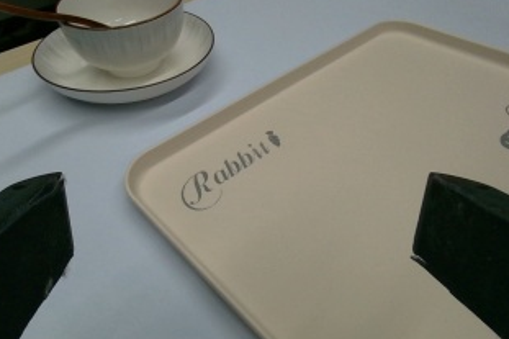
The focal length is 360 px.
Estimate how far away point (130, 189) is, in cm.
24.7
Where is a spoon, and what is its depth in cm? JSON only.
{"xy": [49, 17], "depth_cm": 28.4}
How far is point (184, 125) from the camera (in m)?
0.311
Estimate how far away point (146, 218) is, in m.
0.244
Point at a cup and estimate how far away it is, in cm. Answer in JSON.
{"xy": [125, 49], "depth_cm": 30.0}
